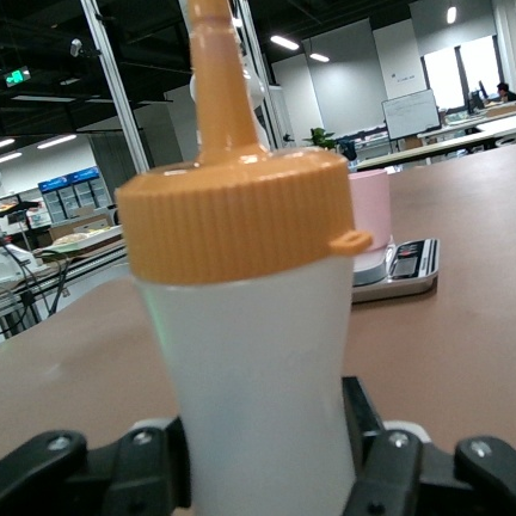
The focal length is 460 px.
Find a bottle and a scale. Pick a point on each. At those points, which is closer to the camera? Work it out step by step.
Bottle: at (243, 240), depth: about 9.5 cm
Scale: at (403, 270), depth: about 47.1 cm
Compare the depths: 9.5 < 47.1
Answer: bottle
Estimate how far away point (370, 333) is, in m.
0.39
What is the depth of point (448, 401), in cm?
27.2
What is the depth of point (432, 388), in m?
0.29
